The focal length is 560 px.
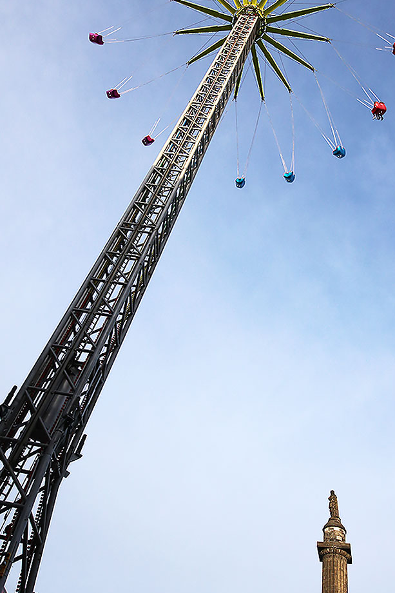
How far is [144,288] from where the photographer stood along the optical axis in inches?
475

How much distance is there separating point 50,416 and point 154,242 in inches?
171

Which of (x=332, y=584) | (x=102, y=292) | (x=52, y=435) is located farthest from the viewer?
(x=332, y=584)

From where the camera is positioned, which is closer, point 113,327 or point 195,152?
point 113,327

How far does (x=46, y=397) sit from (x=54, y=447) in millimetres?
828

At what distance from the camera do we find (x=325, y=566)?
2451cm

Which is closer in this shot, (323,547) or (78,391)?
(78,391)

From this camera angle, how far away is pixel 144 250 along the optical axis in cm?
1164

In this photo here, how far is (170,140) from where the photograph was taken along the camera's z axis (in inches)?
543

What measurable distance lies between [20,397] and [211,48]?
589 inches

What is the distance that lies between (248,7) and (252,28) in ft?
4.71

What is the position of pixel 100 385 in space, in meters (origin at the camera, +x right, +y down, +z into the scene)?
(-1.78, 1.60, 10.59)

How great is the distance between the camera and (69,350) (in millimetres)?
10001

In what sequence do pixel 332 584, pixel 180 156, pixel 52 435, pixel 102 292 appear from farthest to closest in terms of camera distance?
pixel 332 584
pixel 180 156
pixel 102 292
pixel 52 435

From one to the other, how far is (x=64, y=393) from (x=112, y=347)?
5.78 ft

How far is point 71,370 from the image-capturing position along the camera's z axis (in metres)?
10.1

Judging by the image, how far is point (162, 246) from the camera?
41.8ft

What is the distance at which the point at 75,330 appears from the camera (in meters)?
10.5

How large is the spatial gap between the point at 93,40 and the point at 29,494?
15.5 metres

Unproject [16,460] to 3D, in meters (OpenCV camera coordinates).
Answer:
(-2.73, 2.46, 8.88)

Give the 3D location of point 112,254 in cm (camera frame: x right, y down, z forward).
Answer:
(-174, -87, 1158)

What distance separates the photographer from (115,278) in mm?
11236

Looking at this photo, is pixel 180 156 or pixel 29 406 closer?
pixel 29 406
